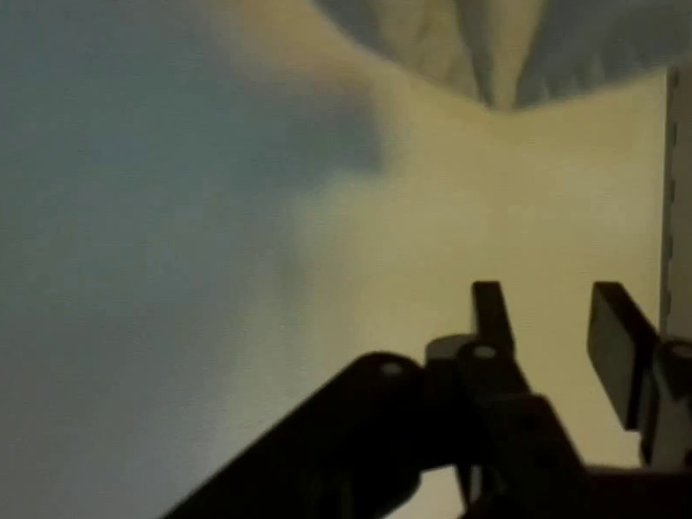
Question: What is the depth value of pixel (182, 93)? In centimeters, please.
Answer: Looks like 24.7 cm.

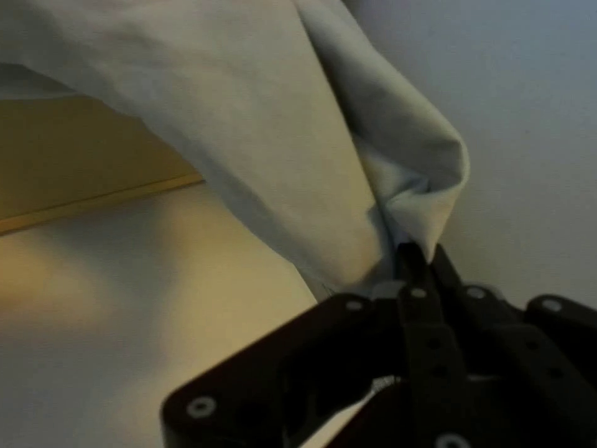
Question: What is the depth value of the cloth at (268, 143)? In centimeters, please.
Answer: Looks like 14.6 cm.

